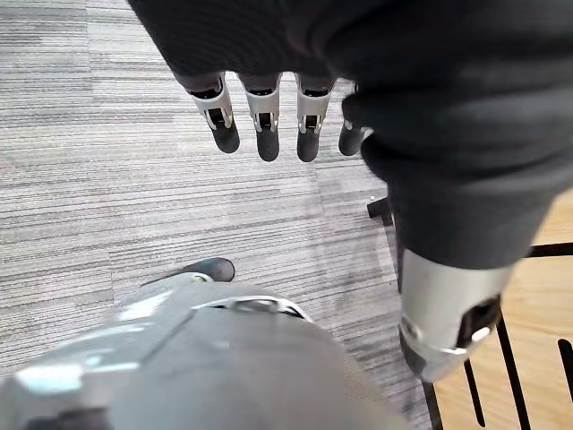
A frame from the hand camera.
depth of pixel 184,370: 6.4in
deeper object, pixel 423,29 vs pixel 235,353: pixel 235,353
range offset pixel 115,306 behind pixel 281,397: 15.2in
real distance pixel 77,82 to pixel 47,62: 3.1in
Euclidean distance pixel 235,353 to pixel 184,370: 1.2in
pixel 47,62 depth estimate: 23.3in
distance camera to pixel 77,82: 23.6in
